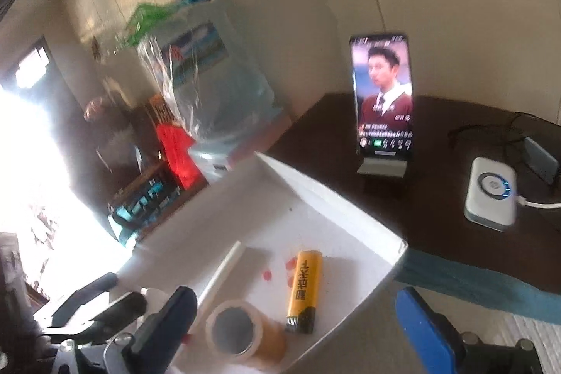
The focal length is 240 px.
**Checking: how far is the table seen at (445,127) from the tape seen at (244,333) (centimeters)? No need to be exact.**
About 38 centimeters apart.

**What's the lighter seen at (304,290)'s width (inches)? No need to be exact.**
The lighter seen at (304,290): about 1 inch.

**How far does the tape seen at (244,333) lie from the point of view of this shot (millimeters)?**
156 millimeters.

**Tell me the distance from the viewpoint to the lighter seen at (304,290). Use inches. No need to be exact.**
It's roughly 8 inches from the lens.

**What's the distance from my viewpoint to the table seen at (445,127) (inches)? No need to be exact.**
Looks like 12 inches.

